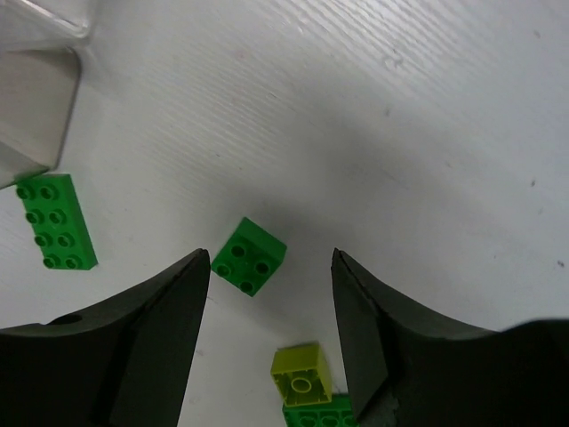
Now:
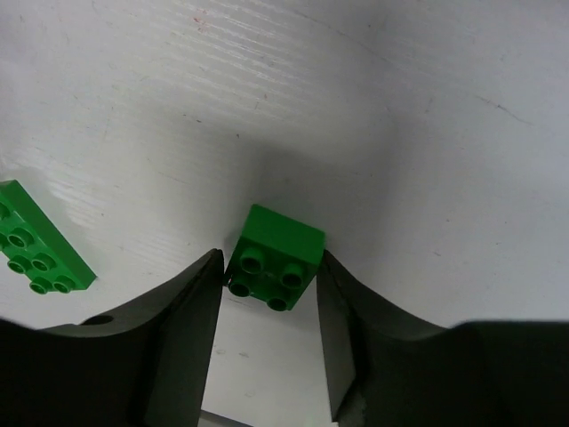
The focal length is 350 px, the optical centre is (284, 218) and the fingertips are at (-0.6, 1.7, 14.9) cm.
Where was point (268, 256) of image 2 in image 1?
[249, 250]
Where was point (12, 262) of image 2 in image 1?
[39, 236]
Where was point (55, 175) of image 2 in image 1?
[102, 175]
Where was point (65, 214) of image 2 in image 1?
[97, 205]
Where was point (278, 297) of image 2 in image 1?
[248, 281]
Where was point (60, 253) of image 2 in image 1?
[80, 235]
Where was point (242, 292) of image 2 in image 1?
[224, 273]
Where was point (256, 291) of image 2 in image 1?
[234, 274]
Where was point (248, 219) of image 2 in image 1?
[239, 224]
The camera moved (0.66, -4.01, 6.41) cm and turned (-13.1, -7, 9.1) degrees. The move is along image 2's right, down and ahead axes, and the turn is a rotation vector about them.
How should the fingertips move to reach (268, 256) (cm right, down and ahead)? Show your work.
Same point in image 1: (249, 250)
Lens distortion: small
With the camera's turn undone = (249, 250) rotated by (13.1, 7, -9.1) degrees = (291, 172)
Parallax in y = 172 - 256 = -84 px
Pixels from centre = 172 - 218 = -46 px
Depth = (focal length * move down - pixels from centre * move ahead) / parallax = (350 * (-4.01) - (-46) * 6.41) / (-84) = (-1403.5 - (-294.86)) / (-84) = -1108.64 / (-84) = 13.2 cm
Right of the camera = (x - centre x) * depth / focal length = (268 - 284) * 13.2 / 350 = -0.6 cm
Down from the camera = (y - centre y) * depth / focal length = (256 - 218) * 13.2 / 350 = 1.4 cm
Offset = (right, down, depth) - fingertips = (-0.6, 1.4, 13.2) - (-0.6, 1.7, 14.9) = (0.0, -0.3, -1.7) cm
Between the fingers? maybe
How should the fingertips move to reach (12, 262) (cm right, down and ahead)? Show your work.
Same point in image 1: (39, 236)
Lens distortion: small
With the camera's turn undone = (39, 236) rotated by (13.1, 7, -9.1) degrees = (97, 190)
Parallax in x = 97 - 12 = 85 px
Pixels from centre = 97 - 284 = -187 px
Depth = (focal length * move right - pixels from centre * move ahead) / parallax = (350 * 0.66 - (-187) * 6.41) / 85 = (231 - (-1198.67)) / 85 = 1429.67 / 85 = 16.8 cm
Right of the camera: about -13.3 cm
Down from the camera: about 2.1 cm
Offset = (right, down, depth) - fingertips = (-13.3, 2.1, 16.8) - (-0.6, 1.7, 14.9) = (-12.7, 0.4, 1.9) cm
Between the fingers? no
